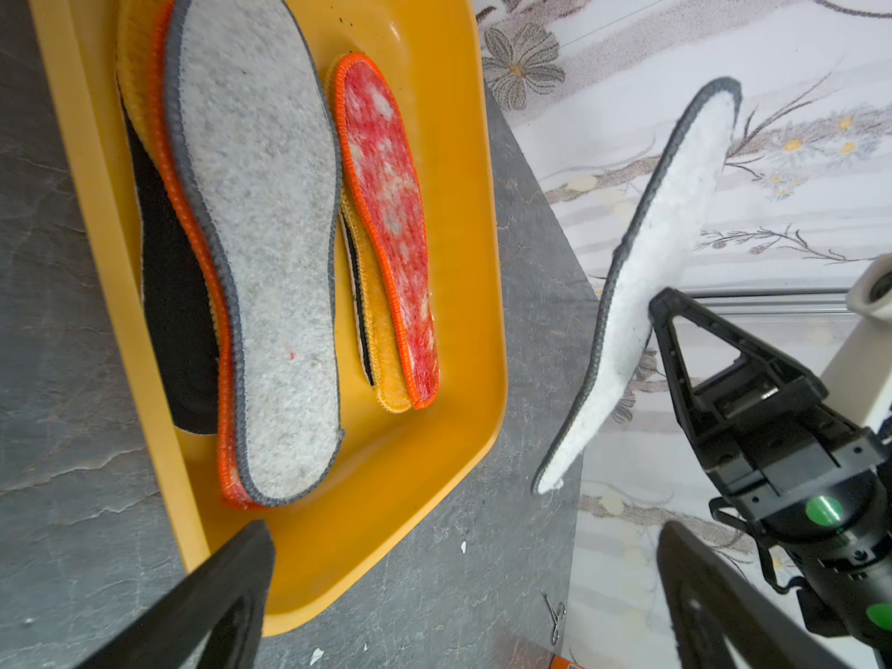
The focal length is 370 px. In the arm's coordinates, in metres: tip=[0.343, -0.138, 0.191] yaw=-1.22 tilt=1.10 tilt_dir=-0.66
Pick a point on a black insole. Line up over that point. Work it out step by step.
Black insole: pixel (175, 289)
Where the gripper would land: (167, 445)
Error right in the picture ≈ -0.004 m
Error up in the picture ≈ 0.072 m
Picture right, in the arm's axes = (cos(yaw), sin(yaw)) = (cos(-1.22), sin(-1.22)) = (0.344, -0.939)
Picture up, in the arm's axes = (-sin(yaw), cos(yaw)) = (0.939, 0.344)
Move = error right × picture right + error up × picture up = -0.004 × (0.344, -0.939) + 0.072 × (0.939, 0.344) = (0.066, 0.029) m
Target = tip + move = (0.343, -0.138) + (0.066, 0.029) = (0.409, -0.109) m
Distance to move = √(0.066² + 0.029²) = 0.072 m
Already lined up (within 0.02 m)? 0.072 ≥ 0.02, so no
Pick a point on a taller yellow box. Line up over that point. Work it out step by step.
Taller yellow box: pixel (406, 456)
Where the gripper would land: (167, 445)
Error right in the picture ≈ 0.142 m
Error up in the picture ≈ -0.035 m
Picture right, in the arm's axes = (cos(yaw), sin(yaw)) = (cos(-1.22), sin(-1.22)) = (0.344, -0.939)
Picture up, in the arm's axes = (-sin(yaw), cos(yaw)) = (0.939, 0.344)
Move = error right × picture right + error up × picture up = 0.142 × (0.344, -0.939) + (-0.035) × (0.939, 0.344) = (0.016, -0.145) m
Target = tip + move = (0.343, -0.138) + (0.016, -0.145) = (0.359, -0.283) m
Distance to move = √(0.016² + (-0.145)²) = 0.146 m
Already lined up (within 0.02 m)? 0.146 ≥ 0.02, so no
